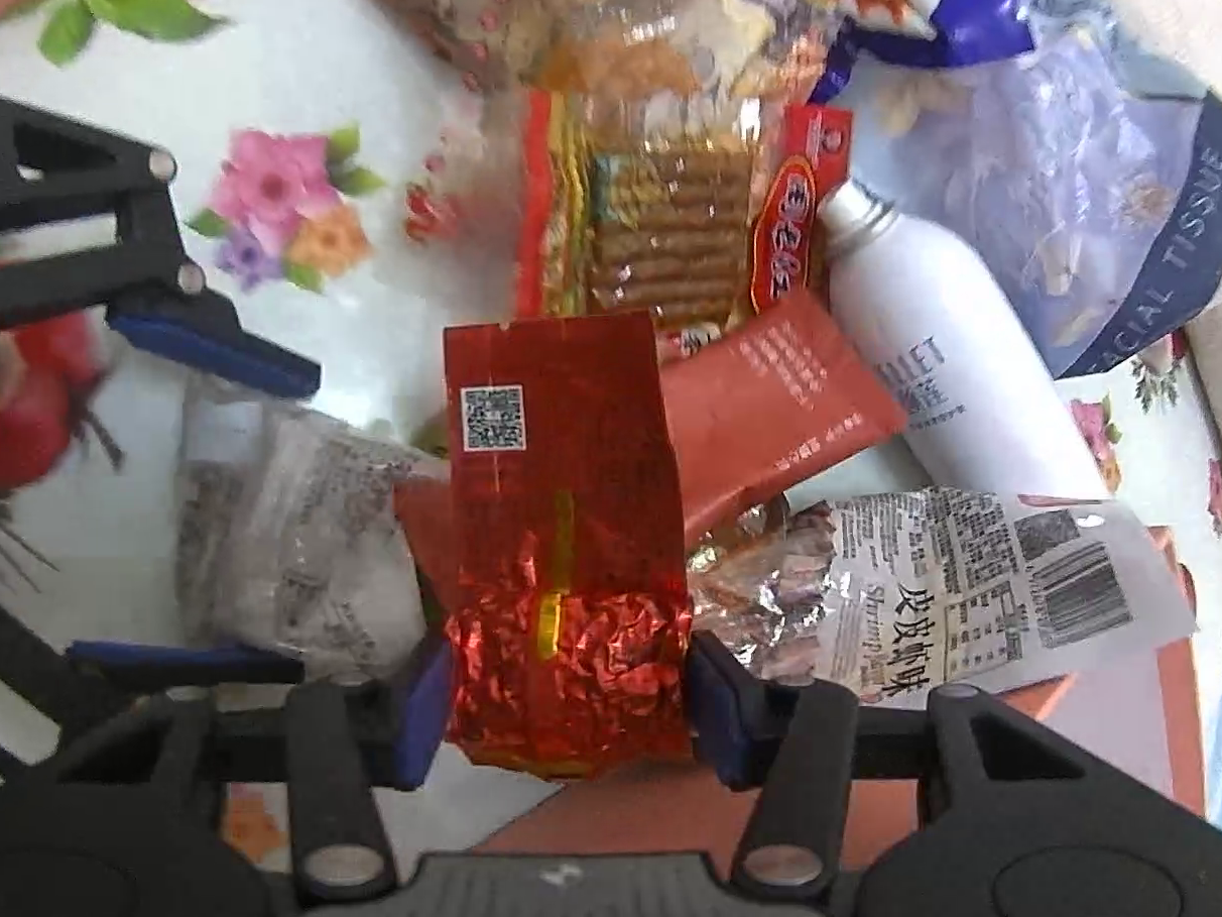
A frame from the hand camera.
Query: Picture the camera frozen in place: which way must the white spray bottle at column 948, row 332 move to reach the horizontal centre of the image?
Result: left
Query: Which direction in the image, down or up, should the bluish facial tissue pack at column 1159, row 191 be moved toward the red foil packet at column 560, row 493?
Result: down
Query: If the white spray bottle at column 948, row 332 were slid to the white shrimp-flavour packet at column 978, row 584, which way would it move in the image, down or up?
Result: down
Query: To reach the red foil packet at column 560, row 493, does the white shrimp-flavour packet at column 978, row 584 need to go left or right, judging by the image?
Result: left
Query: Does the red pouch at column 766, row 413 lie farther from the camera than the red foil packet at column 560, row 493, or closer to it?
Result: farther
